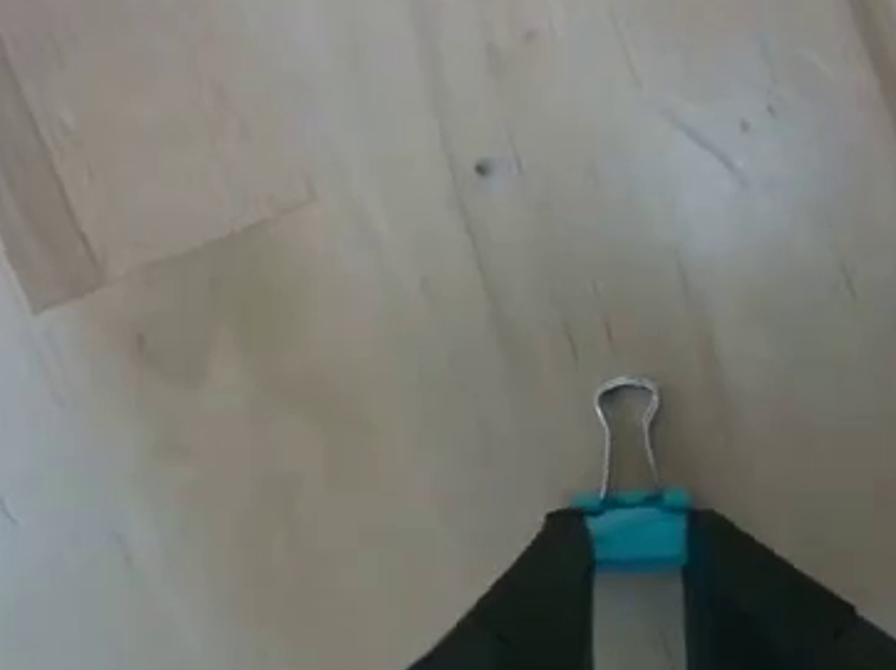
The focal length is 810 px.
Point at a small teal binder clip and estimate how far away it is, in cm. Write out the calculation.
Pixel: (636, 519)
Endpoints: (632, 378), (632, 569)
Size in the image = 569 - 378 = 191 px
Physical size ~ 2.5 cm
Distance from the camera = focal length * physical size / size in the image = 810 * 2.5 / 191 = 10.6 cm
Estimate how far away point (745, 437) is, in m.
0.107
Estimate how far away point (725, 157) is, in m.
0.103
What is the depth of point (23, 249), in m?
0.108
